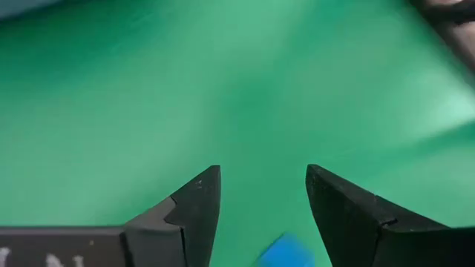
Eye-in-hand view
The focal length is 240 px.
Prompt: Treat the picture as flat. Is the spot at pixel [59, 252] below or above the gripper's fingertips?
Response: below

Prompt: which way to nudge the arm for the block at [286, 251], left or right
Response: right

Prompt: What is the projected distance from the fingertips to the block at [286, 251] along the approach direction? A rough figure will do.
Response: approx. 6 centimetres

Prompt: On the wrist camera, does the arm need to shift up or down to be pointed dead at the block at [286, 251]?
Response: down

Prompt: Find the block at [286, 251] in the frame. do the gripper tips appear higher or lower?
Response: higher

